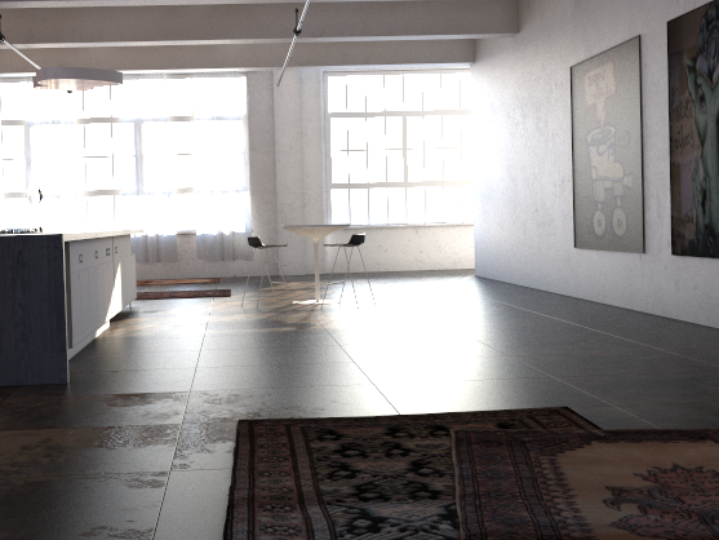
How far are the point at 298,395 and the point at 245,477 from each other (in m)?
2.13

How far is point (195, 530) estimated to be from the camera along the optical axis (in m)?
3.72

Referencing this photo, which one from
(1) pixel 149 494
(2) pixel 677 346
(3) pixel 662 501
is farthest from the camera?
(2) pixel 677 346

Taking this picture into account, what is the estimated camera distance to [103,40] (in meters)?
15.1

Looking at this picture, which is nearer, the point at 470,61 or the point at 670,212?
the point at 670,212

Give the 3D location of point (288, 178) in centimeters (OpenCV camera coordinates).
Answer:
(-131, -167, 2092)

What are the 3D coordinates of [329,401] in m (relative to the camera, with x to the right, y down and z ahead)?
(-0.16, 0.72, 6.31)

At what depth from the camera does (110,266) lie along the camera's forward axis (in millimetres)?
11063

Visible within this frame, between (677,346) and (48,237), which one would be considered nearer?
(48,237)

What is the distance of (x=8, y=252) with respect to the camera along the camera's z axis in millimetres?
7193

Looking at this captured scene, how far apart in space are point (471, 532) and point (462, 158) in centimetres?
1847

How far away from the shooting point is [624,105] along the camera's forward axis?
11694 mm

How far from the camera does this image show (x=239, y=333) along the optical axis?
10224 mm

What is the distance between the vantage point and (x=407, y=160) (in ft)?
70.7

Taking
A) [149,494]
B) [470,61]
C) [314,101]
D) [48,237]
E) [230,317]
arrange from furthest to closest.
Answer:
[314,101], [470,61], [230,317], [48,237], [149,494]

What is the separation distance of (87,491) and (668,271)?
7554 millimetres

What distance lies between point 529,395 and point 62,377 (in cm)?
298

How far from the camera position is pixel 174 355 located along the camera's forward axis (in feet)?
28.4

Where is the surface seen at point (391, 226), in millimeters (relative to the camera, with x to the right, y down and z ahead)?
(596, -809, 21429)

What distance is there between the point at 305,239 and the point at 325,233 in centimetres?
747

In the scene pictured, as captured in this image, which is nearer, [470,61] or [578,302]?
[578,302]

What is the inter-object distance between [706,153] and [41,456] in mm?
6693

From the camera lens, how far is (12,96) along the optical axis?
809 inches
